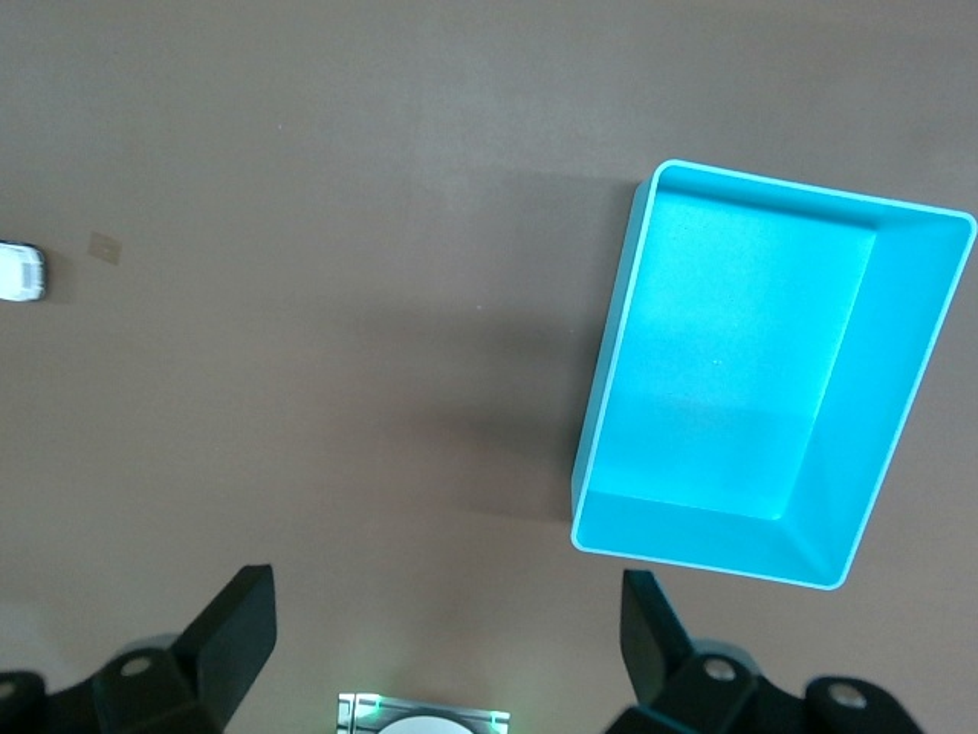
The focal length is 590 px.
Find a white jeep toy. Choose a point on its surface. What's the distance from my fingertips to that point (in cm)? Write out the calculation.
Where the fingertips would meet: pixel (453, 584), depth ≈ 16.4 cm
White jeep toy: pixel (23, 274), depth ≈ 52.9 cm
Ahead = object depth - fingertip depth = 52.9 - 16.4 = 36.5 cm
Right of the fingertips ≈ -41.3 cm
Down from the fingertips ≈ -14.6 cm
Distance = √(ahead² + right² + down²) = √(36.5² + (-41.3)² + (-14.6)²) = 57.0 cm
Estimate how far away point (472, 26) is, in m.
0.490
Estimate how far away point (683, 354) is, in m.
0.556
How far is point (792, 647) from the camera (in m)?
0.633
